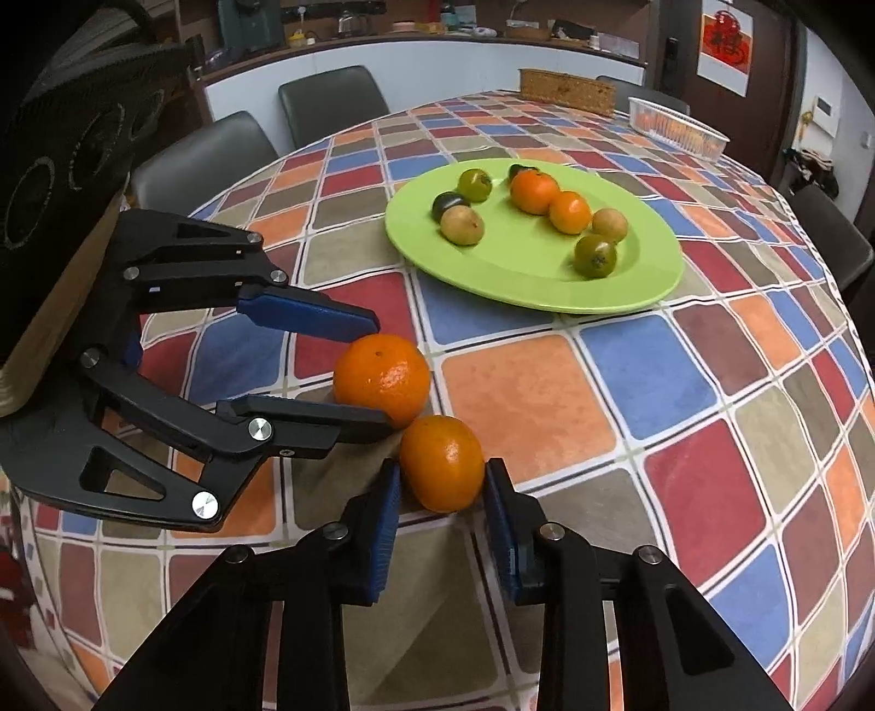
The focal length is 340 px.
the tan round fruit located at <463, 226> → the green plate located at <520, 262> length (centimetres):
4.2
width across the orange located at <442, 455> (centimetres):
2.8
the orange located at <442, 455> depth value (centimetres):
10.8
